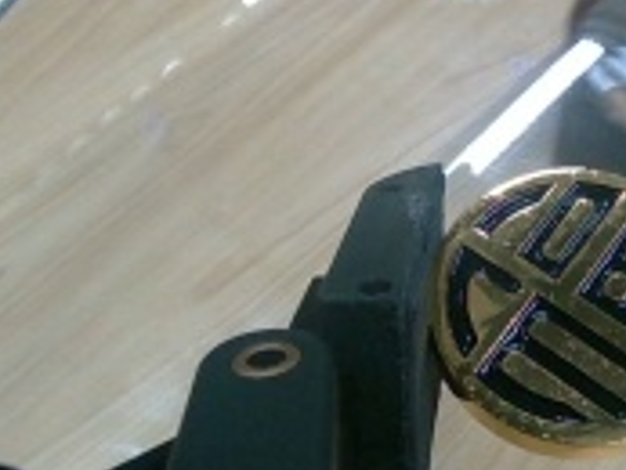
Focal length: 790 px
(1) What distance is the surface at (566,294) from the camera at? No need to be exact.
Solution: About 9 centimetres from the camera.
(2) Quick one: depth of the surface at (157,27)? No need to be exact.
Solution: Roughly 33 centimetres from the viewpoint.
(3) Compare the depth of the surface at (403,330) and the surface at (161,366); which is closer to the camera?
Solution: Should be the surface at (403,330).
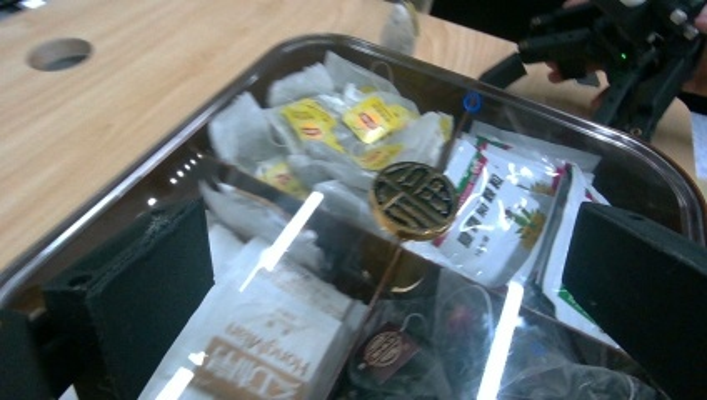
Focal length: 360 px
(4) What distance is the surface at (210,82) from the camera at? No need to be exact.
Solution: About 30 centimetres from the camera.
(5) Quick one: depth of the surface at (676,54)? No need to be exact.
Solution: Roughly 22 centimetres from the viewpoint.
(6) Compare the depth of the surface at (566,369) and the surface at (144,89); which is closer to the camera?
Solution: Should be the surface at (566,369).
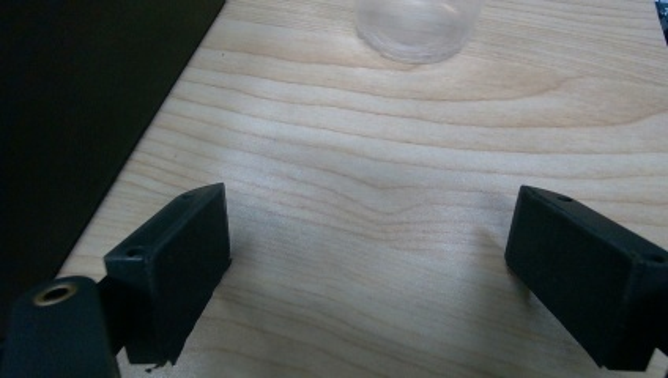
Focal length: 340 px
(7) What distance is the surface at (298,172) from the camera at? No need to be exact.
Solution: About 11 centimetres from the camera.
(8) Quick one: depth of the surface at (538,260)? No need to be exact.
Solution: Roughly 8 centimetres from the viewpoint.
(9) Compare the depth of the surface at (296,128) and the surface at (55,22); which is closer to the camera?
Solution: Should be the surface at (55,22).
